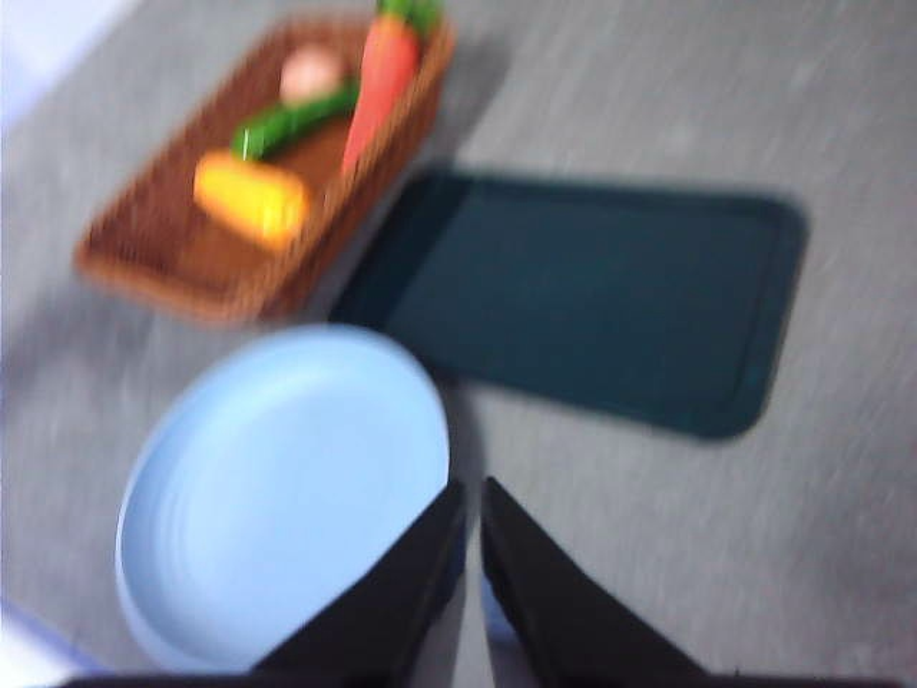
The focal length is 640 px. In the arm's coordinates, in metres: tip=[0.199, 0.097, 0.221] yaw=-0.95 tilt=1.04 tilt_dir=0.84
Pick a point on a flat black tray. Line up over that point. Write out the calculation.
Flat black tray: at (586, 294)
Where the gripper would land: (629, 673)
Error right in the image: about 0.005 m, after correcting for the viewing angle (in raw pixels, the point is left of the landing spot)
Error up in the image: about 0.198 m
Image right, in the arm's axes = (cos(yaw), sin(yaw)) = (cos(-0.95), sin(-0.95)) = (0.582, -0.813)
Image up, in the arm's axes = (-sin(yaw), cos(yaw)) = (0.813, 0.582)
Move = error right * image right + error up * image up = 0.005 * (0.582, -0.813) + 0.198 * (0.813, 0.582) = (0.164, 0.111) m
Goal = tip + move = (0.199, 0.097) + (0.164, 0.111) = (0.363, 0.208) m
Length of the move = sqrt(0.164^2 + 0.111^2) = 0.198 m
Lined up before moving (within 0.02 m)? 0.198 >= 0.02, so no
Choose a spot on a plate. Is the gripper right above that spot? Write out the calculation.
Plate: at (287, 473)
Where the gripper would land: (629, 673)
Error right in the image: about -0.185 m
Error up in the image: about 0.114 m
Image right, in the arm's axes = (cos(yaw), sin(yaw)) = (cos(-0.95), sin(-0.95)) = (0.582, -0.813)
Image up, in the arm's axes = (-sin(yaw), cos(yaw)) = (0.813, 0.582)
Move = error right * image right + error up * image up = -0.185 * (0.582, -0.813) + 0.114 * (0.813, 0.582) = (-0.015, 0.217) m
Goal = tip + move = (0.199, 0.097) + (-0.015, 0.217) = (0.184, 0.314) m
Length of the move = sqrt((-0.015)^2 + 0.217^2) = 0.218 m
Lined up (within 0.02 m)? 0.218 >= 0.02, so no
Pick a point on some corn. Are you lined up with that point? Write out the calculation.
Corn: at (251, 198)
Where the gripper would land: (629, 673)
Error right in the image: about -0.214 m
Error up in the image: about 0.303 m
Image right, in the arm's axes = (cos(yaw), sin(yaw)) = (cos(-0.95), sin(-0.95)) = (0.582, -0.813)
Image up, in the arm's axes = (-sin(yaw), cos(yaw)) = (0.813, 0.582)
Move = error right * image right + error up * image up = -0.214 * (0.582, -0.813) + 0.303 * (0.813, 0.582) = (0.122, 0.350) m
Goal = tip + move = (0.199, 0.097) + (0.122, 0.350) = (0.321, 0.447) m
Length of the move = sqrt(0.122^2 + 0.350^2) = 0.371 m
Lined up (within 0.02 m)? 0.371 >= 0.02, so no
